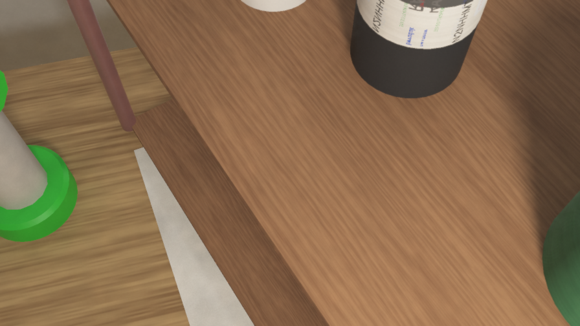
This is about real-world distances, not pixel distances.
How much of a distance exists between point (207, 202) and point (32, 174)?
0.517 ft

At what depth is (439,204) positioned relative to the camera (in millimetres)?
299

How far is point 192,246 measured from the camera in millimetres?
596

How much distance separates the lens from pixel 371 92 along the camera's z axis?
0.329 metres

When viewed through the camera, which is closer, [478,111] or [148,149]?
[478,111]

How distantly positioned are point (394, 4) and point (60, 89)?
0.501 meters

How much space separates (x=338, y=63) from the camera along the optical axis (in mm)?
338

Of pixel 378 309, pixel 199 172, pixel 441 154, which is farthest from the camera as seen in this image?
pixel 199 172

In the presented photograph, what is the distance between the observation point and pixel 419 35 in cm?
28.5

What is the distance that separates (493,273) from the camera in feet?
0.927

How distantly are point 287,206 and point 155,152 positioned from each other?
36.5 centimetres

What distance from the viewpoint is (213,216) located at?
0.603 m

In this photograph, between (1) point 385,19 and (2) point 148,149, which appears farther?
(2) point 148,149

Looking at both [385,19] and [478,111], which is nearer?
[385,19]

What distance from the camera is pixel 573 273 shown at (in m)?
0.255

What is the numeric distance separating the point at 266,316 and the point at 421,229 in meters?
0.296

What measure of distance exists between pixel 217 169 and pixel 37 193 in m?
0.165

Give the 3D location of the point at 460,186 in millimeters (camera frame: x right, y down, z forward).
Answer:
(81, 11, 303)

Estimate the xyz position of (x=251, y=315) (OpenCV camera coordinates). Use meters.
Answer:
(-0.034, 0.133, 0.558)

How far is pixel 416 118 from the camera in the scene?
1.056ft

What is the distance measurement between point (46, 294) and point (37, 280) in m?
0.017

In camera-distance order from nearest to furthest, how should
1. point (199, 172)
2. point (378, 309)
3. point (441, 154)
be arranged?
point (378, 309), point (441, 154), point (199, 172)

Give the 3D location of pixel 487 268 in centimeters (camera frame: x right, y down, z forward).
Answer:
(8.8, 4.7, 28.3)
